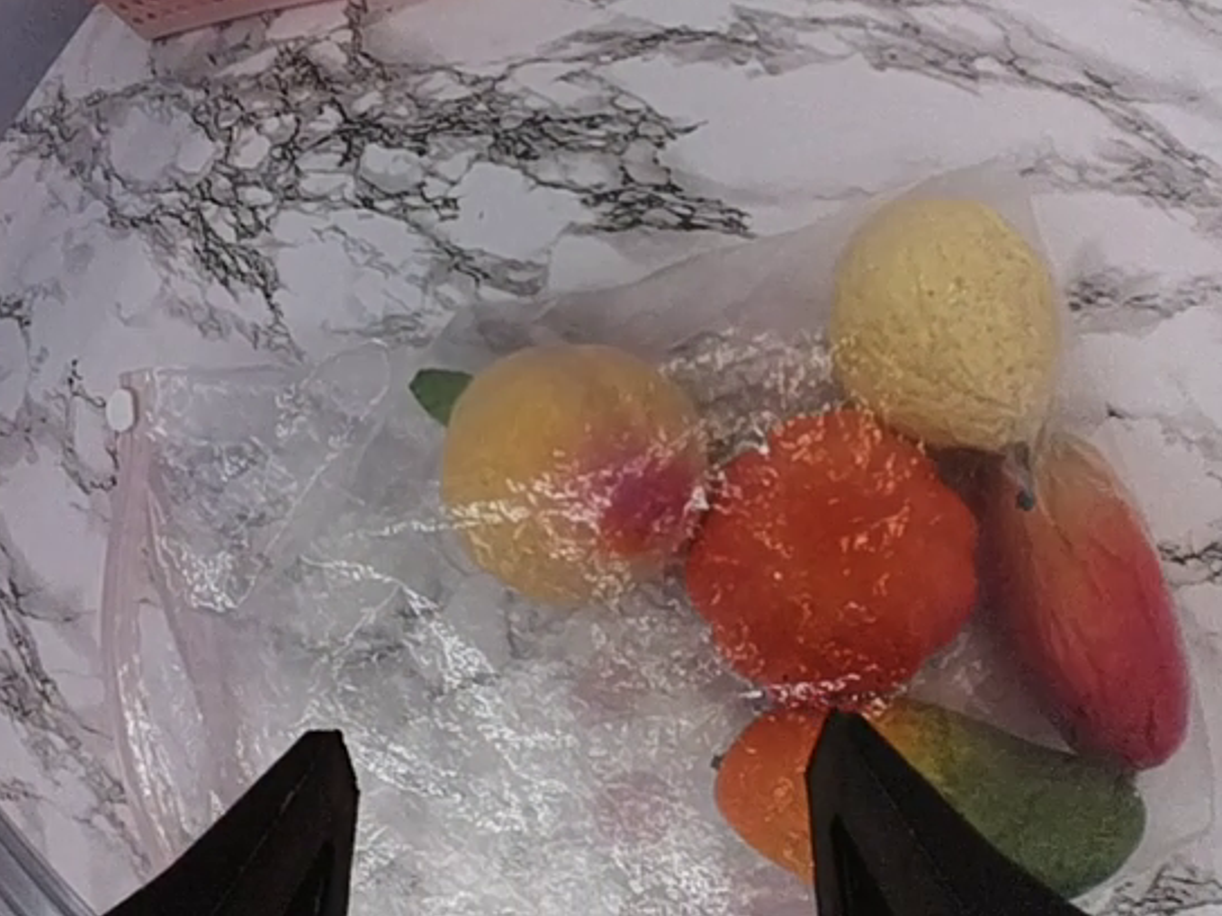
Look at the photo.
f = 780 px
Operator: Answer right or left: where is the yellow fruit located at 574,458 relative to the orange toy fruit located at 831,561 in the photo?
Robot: Left
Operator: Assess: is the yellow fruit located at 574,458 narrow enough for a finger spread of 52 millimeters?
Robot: Nope
